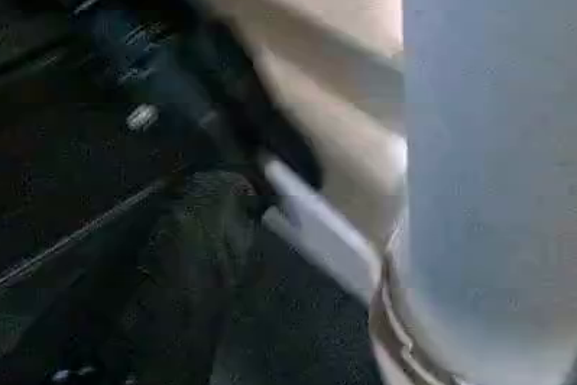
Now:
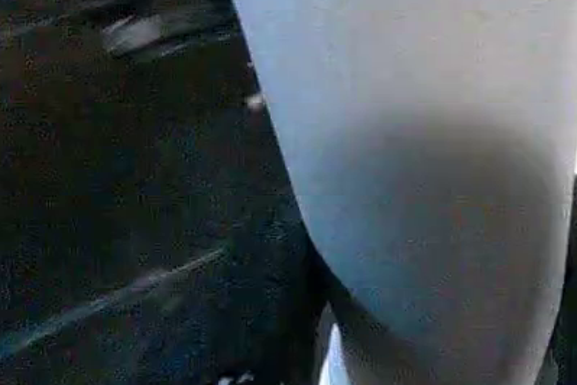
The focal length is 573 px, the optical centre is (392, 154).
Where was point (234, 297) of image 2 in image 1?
on the gripper
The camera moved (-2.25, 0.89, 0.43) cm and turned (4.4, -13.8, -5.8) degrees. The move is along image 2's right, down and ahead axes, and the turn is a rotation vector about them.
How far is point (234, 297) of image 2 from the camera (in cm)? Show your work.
Same point in image 1: it moves with the camera, so can't triangulate
Estimated depth: about 7.3 cm
